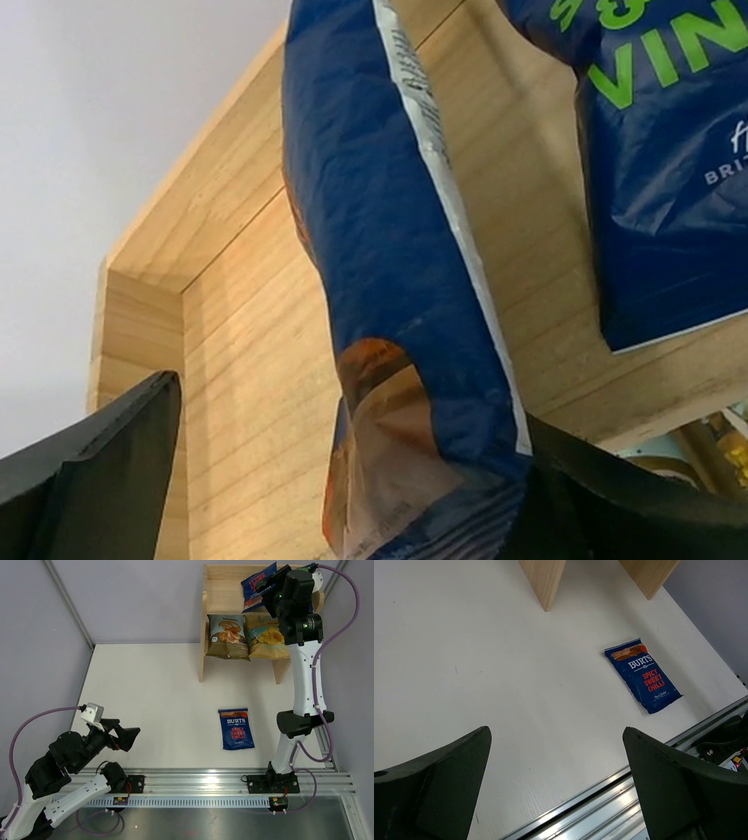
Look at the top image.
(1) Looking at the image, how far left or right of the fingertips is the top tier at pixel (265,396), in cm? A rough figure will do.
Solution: 2 cm to the left.
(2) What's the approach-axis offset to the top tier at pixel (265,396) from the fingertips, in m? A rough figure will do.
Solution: That'd be 0.07 m.
